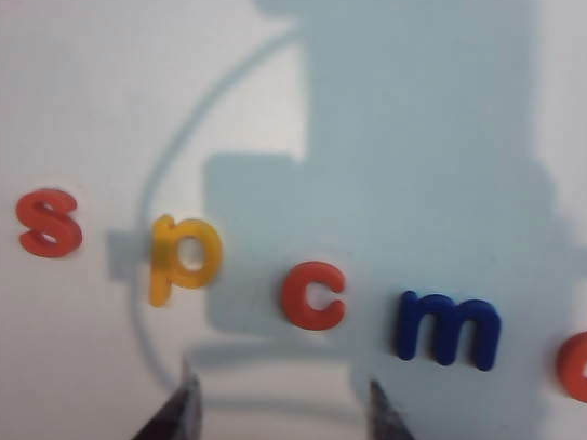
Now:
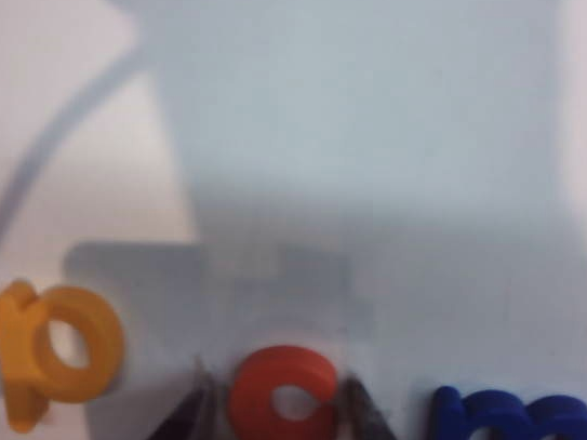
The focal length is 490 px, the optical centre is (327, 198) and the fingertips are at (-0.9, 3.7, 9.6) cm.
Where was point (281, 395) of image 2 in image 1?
[311, 289]
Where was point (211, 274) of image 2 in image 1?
[280, 205]
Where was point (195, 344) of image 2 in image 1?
[264, 257]
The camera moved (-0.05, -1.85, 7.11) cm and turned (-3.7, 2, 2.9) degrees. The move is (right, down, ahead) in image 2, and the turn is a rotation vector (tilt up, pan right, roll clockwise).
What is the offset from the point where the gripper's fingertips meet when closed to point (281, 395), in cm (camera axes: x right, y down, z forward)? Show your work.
Same point in image 1: (311, 289)
Lens distortion: small
Corrected for the turn = (311, 289) rotated by (3.7, -2, -2.9) degrees = (298, 258)
Parallax in y = 258 − 395 = -137 px
Pixels from centre = 258 − 198 = 60 px
Depth = (focal length × move down − pixels from centre × move ahead) / parallax = (490 × (-1.85) − 60 × 7.11) / (-137) = (-906.5 − 426.6) / (-137) = -1333.1 / (-137) = 9.7 cm
Right of the camera = (x − centre x) × depth / focal length = (281 − 327) × 9.7 / 490 = -0.9 cm
Down from the camera = (y − centre y) × depth / focal length = (395 − 198) × 9.7 / 490 = 3.9 cm
From the fingertips = (right, down, depth) − fingertips = (-0.9, 3.9, 9.7) − (-0.9, 3.7, 9.6) = (0.0, 0.2, 0.1) cm
Between the fingers? yes
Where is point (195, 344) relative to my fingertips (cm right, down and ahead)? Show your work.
Same point in image 1: (264, 257)
Lens distortion: small
Corrected for the turn = (264, 257) rotated by (3.7, -2, -2.9) degrees = (249, 229)
Parallax in y = 229 − 344 = -115 px
Pixels from centre = 229 − 198 = 31 px
Depth = (focal length × move down − pixels from centre × move ahead) / parallax = (490 × (-1.85) − 31 × 7.11) / (-115) = (-906.5 − 220.41) / (-115) = -1126.91 / (-115) = 9.8 cm
Right of the camera = (x − centre x) × depth / focal length = (195 − 327) × 9.8 / 490 = -2.6 cm
Down from the camera = (y − centre y) × depth / focal length = (344 − 198) × 9.8 / 490 = 2.9 cm
From the fingertips = (right, down, depth) − fingertips = (-2.6, 2.9, 9.8) − (-0.9, 3.7, 9.6) = (-1.7, -0.8, 0.2) cm
Between the fingers? maybe
